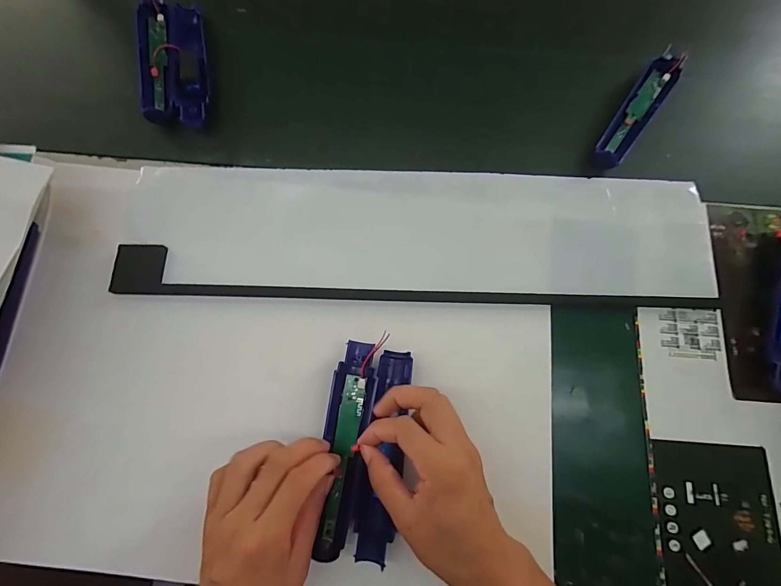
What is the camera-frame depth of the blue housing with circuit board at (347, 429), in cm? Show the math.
Opposite edges: (358, 341), (334, 561)
Real size parallel to the image plane ≈ 19.2 cm
Size in pixels = √((358 − 334)² + (561 − 341)²) = 221 px
Focal length ≈ 370 px
Depth = focal length × real size ÷ size in pixels = 370 × 19.2 ÷ 221 = 32.1 cm
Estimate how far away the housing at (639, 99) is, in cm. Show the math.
Opposite edges: (682, 53), (600, 169)
Real size parallel to the image plane ≈ 15.9 cm
Size in pixels = √((682 − 600)² + (169 − 53)²) = 142 px
Depth = focal length × real size ÷ size in pixels = 370 × 15.9 ÷ 142 = 41.4 cm
